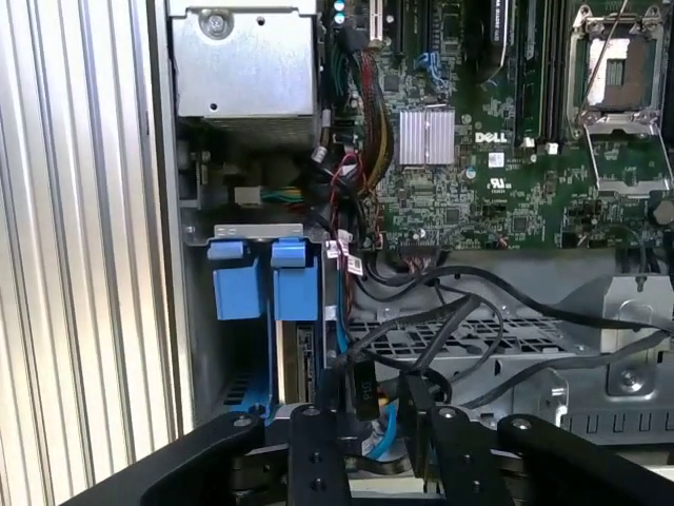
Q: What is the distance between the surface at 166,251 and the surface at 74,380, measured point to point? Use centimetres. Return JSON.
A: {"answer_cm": 24.6}
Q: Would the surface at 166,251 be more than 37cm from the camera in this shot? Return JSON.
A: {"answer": false}
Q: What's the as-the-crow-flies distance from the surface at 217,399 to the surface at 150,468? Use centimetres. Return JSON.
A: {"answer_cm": 19.7}
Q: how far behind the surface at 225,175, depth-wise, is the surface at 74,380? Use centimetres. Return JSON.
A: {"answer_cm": 12.0}
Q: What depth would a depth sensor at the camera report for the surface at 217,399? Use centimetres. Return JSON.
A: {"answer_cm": 26.8}
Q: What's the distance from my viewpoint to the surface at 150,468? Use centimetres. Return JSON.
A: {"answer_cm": 8.2}
